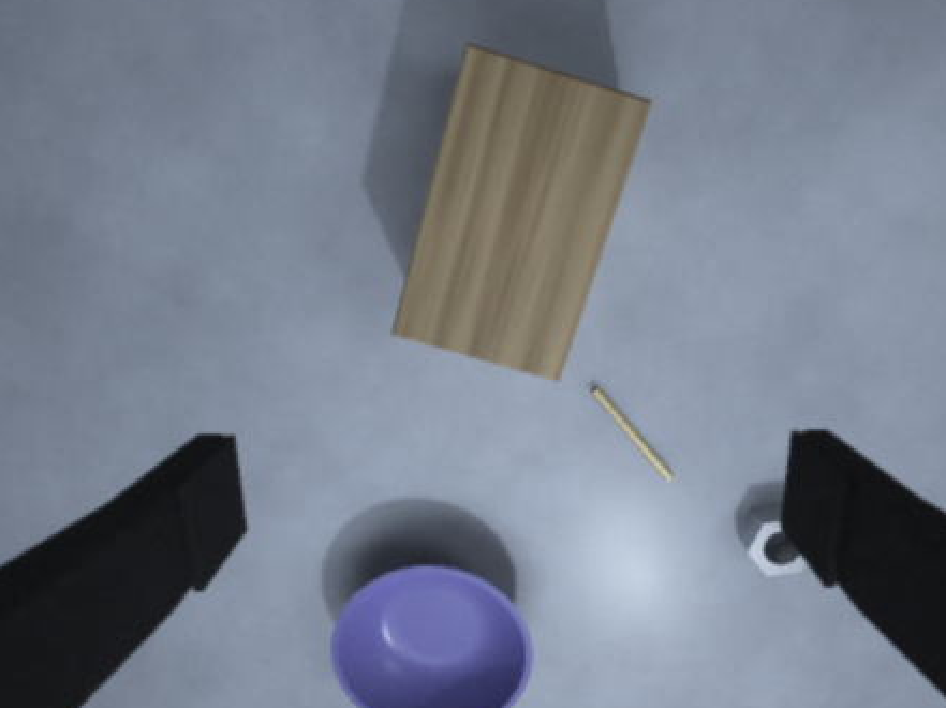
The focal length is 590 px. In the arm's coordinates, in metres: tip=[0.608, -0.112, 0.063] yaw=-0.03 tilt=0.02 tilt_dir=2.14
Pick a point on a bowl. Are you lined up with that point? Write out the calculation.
Bowl: pixel (432, 651)
Spot straight below the gripper: (514, 356)
Error right in the picture ≈ -0.039 m
Error up in the picture ≈ -0.159 m
Picture right, in the arm's axes = (cos(yaw), sin(yaw)) = (cos(-0.03), sin(-0.03)) = (1.000, -0.030)
Picture up, in the arm's axes = (-sin(yaw), cos(yaw)) = (0.030, 1.000)
Move = error right × picture right + error up × picture up = -0.039 × (1.000, -0.030) + (-0.159) × (0.030, 1.000) = (-0.044, -0.158) m
New position = tip + move = (0.608, -0.112) + (-0.044, -0.158) = (0.564, -0.270) m
Length of the move = √((-0.044)² + (-0.158)²) = 0.164 m
Lined up (within 0.02 m)? 0.164 ≥ 0.02, so no
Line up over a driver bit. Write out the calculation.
Driver bit: pixel (631, 434)
Spot straight below the gripper: (514, 356)
Error right in the picture ≈ 0.050 m
Error up in the picture ≈ -0.050 m
Picture right, in the arm's axes = (cos(yaw), sin(yaw)) = (cos(-0.03), sin(-0.03)) = (1.000, -0.030)
Picture up, in the arm's axes = (-sin(yaw), cos(yaw)) = (0.030, 1.000)
Move = error right × picture right + error up × picture up = 0.050 × (1.000, -0.030) + (-0.050) × (0.030, 1.000) = (0.049, -0.052) m
New position = tip + move = (0.608, -0.112) + (0.049, -0.052) = (0.657, -0.164) m
Length of the move = √(0.049² + (-0.052)²) = 0.071 m
Already lined up (within 0.02 m)? 0.071 ≥ 0.02, so no
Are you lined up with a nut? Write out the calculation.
Nut: pixel (773, 554)
Spot straight below the gripper: (514, 356)
Error right in the picture ≈ 0.115 m
Error up in the picture ≈ -0.106 m
Picture right, in the arm's axes = (cos(yaw), sin(yaw)) = (cos(-0.03), sin(-0.03)) = (1.000, -0.030)
Picture up, in the arm's axes = (-sin(yaw), cos(yaw)) = (0.030, 1.000)
Move = error right × picture right + error up × picture up = 0.115 × (1.000, -0.030) + (-0.106) × (0.030, 1.000) = (0.112, -0.109) m
New position = tip + move = (0.608, -0.112) + (0.112, -0.109) = (0.720, -0.221) m
Length of the move = √(0.112² + (-0.109)²) = 0.156 m
Lined up (within 0.02 m)? 0.156 ≥ 0.02, so no
